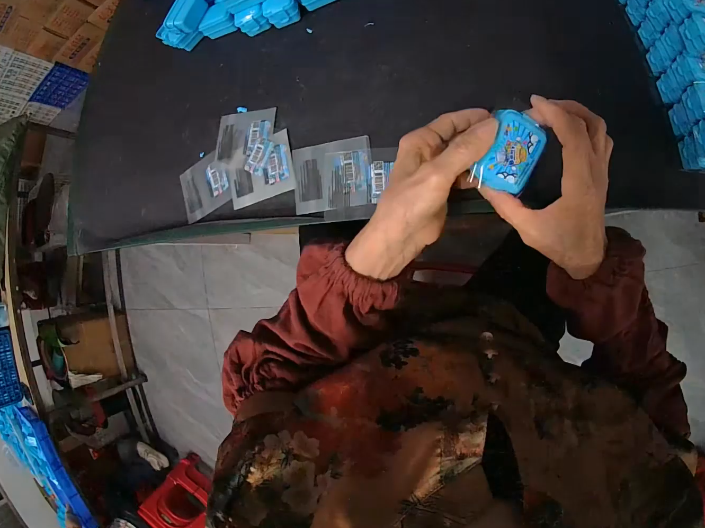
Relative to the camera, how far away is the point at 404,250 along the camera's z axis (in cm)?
23.7

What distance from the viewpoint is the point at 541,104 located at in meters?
0.160

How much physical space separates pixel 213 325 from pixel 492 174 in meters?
1.277

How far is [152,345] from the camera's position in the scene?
54.09 inches

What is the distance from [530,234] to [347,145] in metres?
0.203

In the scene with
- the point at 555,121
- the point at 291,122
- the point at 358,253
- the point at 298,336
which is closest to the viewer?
the point at 555,121

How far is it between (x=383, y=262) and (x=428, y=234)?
0.040 meters

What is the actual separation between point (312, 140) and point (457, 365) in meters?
0.265

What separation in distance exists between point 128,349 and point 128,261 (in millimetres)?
480

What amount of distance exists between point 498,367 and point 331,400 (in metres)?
0.132

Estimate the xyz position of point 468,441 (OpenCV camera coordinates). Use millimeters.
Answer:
(66, 106, 162)

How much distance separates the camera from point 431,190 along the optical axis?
197mm

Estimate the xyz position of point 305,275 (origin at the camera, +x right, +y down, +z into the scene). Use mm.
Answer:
(-40, 10, 273)

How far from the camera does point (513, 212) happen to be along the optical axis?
21.1 cm

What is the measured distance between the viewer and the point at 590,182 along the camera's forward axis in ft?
0.521

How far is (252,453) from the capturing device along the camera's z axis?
0.567 feet

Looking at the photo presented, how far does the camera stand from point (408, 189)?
204 millimetres

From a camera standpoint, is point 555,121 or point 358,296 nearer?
point 555,121

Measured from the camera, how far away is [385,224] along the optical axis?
8.72 inches

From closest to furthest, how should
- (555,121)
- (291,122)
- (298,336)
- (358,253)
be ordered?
(555,121) → (358,253) → (298,336) → (291,122)

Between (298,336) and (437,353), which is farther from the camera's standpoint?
(298,336)

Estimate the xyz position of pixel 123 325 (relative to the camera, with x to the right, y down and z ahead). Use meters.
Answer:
(-1.265, 0.336, 1.432)

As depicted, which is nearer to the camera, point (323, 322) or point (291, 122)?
point (323, 322)
